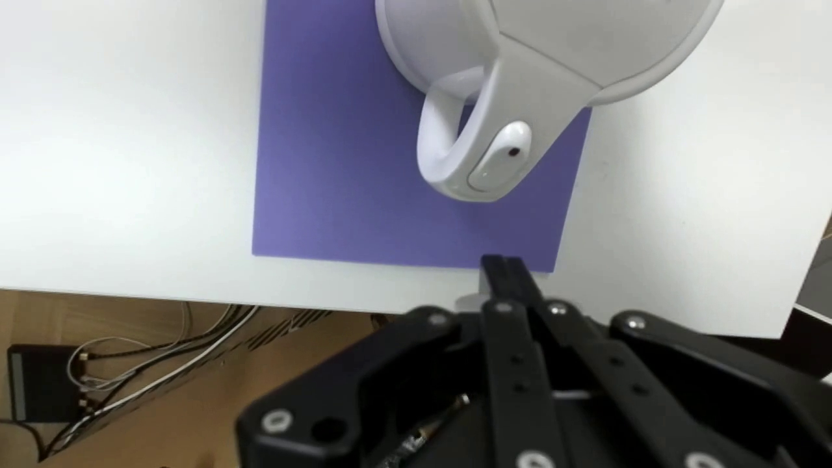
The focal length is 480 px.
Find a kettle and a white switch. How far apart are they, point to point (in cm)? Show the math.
Kettle: at (538, 59), depth: about 19.0 cm
White switch: at (501, 164), depth: about 20.6 cm
Gap across the image: about 4.1 cm
Depth gap = 20.6 - 19.0 = 1.6 cm
Straight-line distance = sqrt(gap across the image^2 + depth gap^2) = sqrt(4.1^2 + 1.6^2) = 4.4 cm
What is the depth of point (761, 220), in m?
0.463
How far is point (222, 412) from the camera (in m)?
0.799
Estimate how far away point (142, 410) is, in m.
0.912
